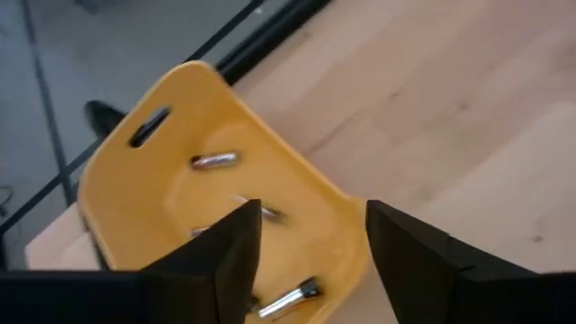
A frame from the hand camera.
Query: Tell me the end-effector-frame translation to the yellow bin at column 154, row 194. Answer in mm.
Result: left: 134 mm, then down: 60 mm, then forward: 141 mm
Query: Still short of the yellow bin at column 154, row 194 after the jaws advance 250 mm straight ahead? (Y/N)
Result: N
